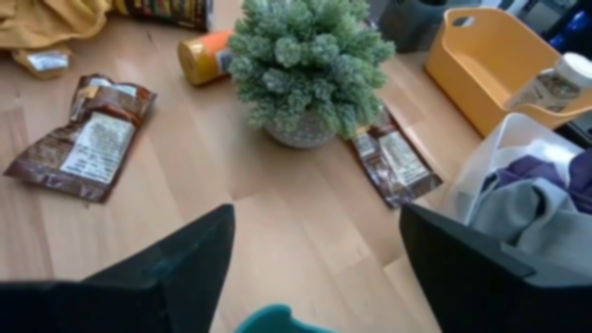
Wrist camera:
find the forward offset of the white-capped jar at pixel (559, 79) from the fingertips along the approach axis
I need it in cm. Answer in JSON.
{"result_cm": 26.4}

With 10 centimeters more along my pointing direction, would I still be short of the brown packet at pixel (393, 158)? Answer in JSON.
{"result": true}

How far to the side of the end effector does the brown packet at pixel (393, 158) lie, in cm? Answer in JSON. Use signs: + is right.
{"right_cm": 10.2}

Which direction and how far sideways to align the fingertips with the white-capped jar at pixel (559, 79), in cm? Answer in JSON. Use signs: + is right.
{"right_cm": 29.6}

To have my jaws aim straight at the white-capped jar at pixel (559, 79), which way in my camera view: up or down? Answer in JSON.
{"result": "up"}

